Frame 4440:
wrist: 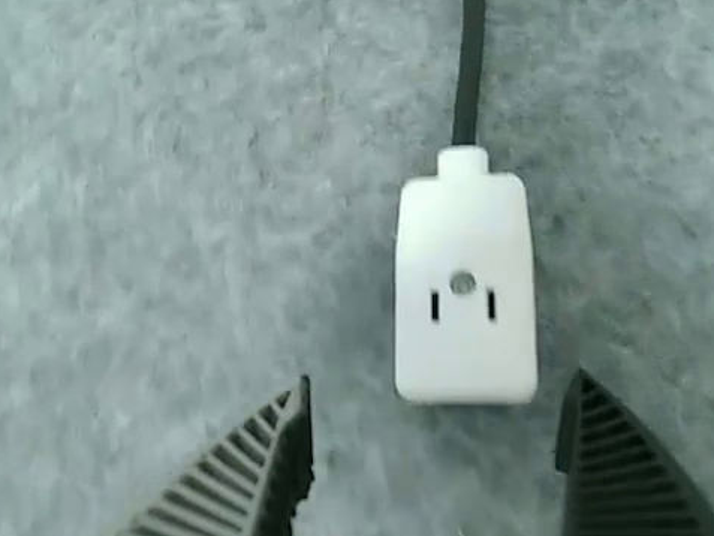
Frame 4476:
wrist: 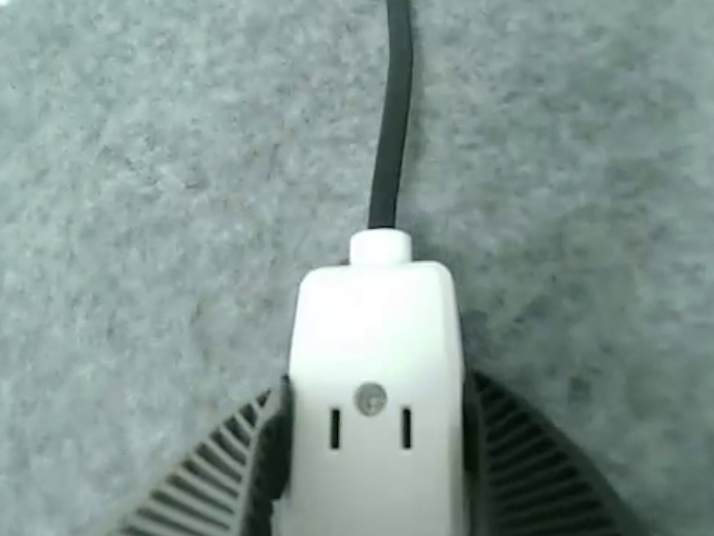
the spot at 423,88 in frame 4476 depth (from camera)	133 mm
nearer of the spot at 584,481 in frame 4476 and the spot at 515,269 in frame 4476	The spot at 584,481 in frame 4476
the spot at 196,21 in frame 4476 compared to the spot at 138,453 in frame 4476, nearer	The spot at 138,453 in frame 4476
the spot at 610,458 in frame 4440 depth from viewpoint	98 mm
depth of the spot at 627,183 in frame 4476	114 mm
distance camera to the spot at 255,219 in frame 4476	137 mm
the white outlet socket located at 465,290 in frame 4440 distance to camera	142 mm
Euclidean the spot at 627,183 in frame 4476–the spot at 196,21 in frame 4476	102 mm
